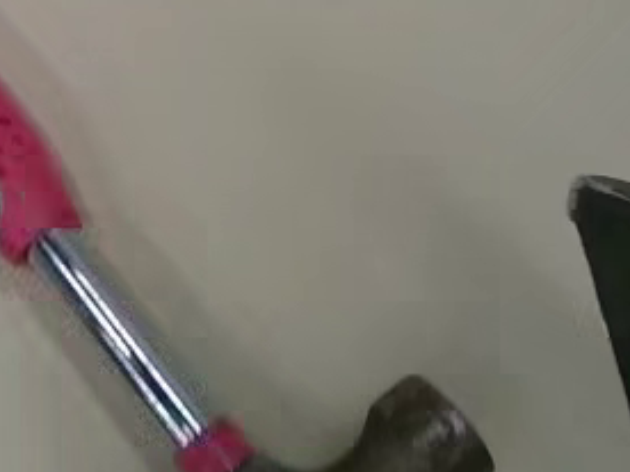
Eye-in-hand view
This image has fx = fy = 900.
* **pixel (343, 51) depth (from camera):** 7.0 in
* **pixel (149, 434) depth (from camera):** 6.1 in
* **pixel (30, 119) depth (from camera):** 6.7 in
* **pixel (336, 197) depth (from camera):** 6.7 in
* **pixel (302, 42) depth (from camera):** 7.1 in
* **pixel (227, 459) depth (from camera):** 5.6 in
